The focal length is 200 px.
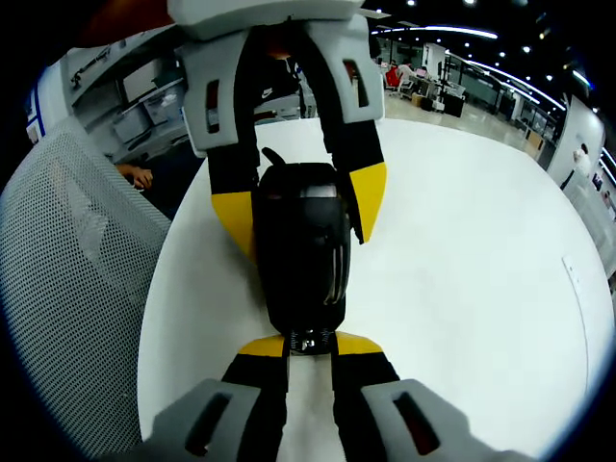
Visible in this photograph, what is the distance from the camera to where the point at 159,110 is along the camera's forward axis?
2.497 ft

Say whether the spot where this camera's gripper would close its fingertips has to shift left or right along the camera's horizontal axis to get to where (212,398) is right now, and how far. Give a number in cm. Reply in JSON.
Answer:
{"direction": "left", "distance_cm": 3.6}

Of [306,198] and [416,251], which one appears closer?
[306,198]

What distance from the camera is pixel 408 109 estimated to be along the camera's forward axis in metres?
2.869

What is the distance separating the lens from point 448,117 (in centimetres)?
281.4

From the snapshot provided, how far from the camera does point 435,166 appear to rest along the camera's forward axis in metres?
0.259

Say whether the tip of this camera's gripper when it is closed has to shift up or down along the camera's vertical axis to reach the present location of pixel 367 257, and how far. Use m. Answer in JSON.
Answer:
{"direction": "up", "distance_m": 0.046}

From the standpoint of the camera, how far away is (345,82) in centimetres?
7.3

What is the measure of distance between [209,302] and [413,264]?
17.1 centimetres

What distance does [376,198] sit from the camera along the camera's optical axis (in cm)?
10.5

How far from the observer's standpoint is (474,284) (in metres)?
0.138

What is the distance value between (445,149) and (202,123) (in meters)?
0.405

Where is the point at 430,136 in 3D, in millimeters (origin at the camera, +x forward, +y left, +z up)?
(346, -261, 224)

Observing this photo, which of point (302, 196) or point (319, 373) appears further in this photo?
point (319, 373)

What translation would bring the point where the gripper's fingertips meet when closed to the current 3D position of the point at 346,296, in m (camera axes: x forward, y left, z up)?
(0.018, -0.022, 0.019)

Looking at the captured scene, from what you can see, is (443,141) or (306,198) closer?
(306,198)

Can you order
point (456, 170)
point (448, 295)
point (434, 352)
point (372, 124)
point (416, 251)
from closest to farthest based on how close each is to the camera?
point (372, 124) < point (434, 352) < point (448, 295) < point (416, 251) < point (456, 170)

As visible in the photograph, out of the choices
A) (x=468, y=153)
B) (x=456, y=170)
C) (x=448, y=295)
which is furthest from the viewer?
(x=468, y=153)

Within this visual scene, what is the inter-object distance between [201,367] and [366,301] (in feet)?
0.430

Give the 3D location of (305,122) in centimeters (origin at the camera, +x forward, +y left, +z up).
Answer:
(37.5, 1.1, 24.2)

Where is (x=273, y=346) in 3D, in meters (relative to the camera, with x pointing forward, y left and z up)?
(0.087, 0.018, -0.052)

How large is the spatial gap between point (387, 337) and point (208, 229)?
0.191 metres

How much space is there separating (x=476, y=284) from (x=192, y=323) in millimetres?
246

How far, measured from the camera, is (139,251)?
16.4cm

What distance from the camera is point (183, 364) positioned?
0.109 meters

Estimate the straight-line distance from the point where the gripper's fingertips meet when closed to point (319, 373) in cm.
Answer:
2.9

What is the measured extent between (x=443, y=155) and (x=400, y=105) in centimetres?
393.4
